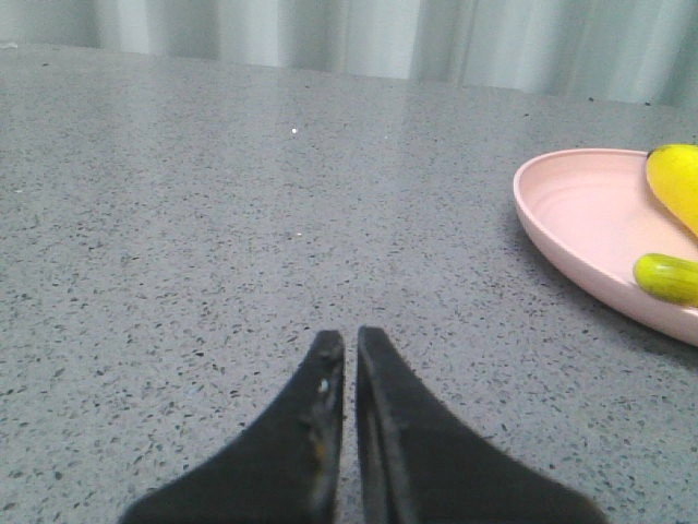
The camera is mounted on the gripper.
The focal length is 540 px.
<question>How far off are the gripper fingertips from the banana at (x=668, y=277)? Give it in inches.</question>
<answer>5.9</answer>
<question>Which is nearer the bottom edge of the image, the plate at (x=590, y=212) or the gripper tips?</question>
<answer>the gripper tips</answer>
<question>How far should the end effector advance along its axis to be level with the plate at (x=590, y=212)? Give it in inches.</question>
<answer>8.5</answer>
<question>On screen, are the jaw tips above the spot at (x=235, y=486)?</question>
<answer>yes</answer>
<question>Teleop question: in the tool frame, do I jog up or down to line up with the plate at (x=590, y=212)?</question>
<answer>down</answer>
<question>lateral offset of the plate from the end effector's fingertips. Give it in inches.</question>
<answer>right: 5.9</answer>
